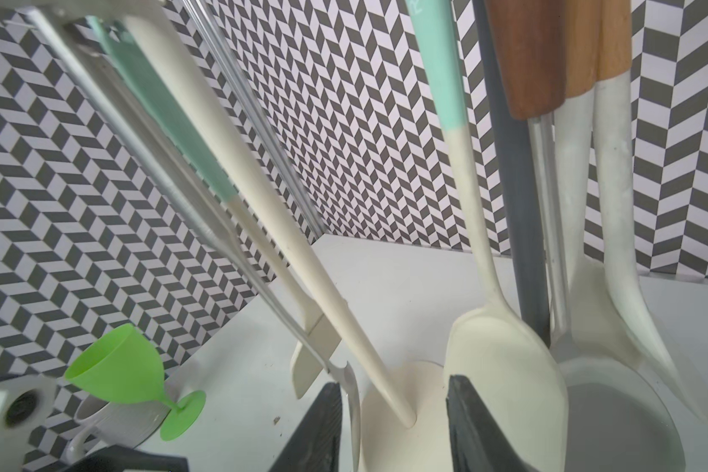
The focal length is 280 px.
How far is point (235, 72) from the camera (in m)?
0.624
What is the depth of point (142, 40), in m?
0.140
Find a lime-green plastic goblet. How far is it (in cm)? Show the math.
Pixel: (117, 369)
Edges: (91, 344), (184, 431)
Size in the image = √((184 − 91)² + (431 − 344)²) = 127 px
Actual size ≈ 19.6 cm
Depth = focal length × actual size ÷ size in the image = 280 × 19.6 ÷ 127 = 43.2 cm
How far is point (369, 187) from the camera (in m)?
0.580
